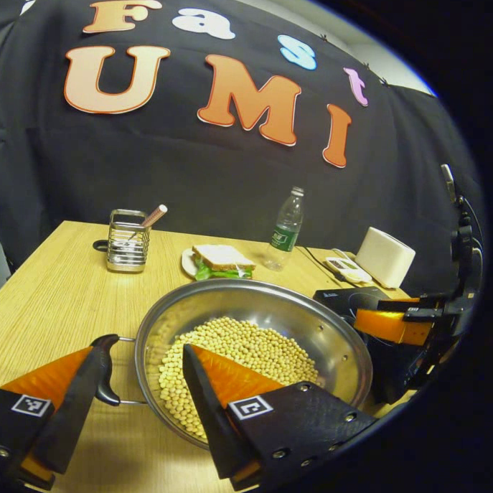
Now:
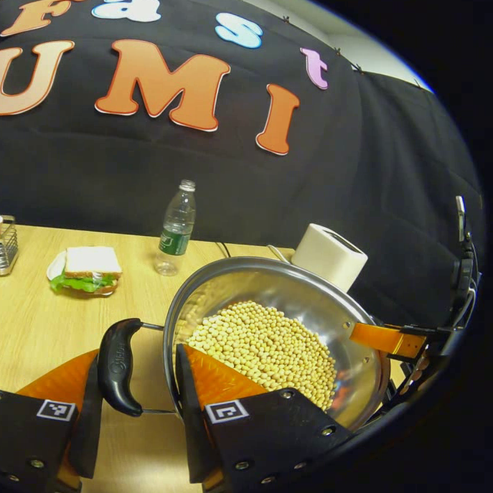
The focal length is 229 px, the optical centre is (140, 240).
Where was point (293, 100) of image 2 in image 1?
[346, 118]
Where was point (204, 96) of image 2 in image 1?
[285, 114]
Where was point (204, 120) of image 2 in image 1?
[286, 136]
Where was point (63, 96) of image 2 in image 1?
[162, 101]
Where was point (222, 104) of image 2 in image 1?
[298, 121]
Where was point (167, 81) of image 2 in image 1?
[256, 98]
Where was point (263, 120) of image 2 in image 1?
[327, 137]
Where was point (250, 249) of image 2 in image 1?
[323, 251]
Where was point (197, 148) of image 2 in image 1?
[279, 160]
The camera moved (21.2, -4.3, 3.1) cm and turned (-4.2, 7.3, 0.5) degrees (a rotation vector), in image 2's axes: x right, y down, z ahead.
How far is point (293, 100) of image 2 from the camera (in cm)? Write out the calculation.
Match in image 1: (346, 118)
Lens distortion: too large to triangulate
Depth: about 50.9 cm
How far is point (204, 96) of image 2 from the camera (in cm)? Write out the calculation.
Match in image 1: (285, 114)
Lens distortion: too large to triangulate
Depth: about 51.8 cm
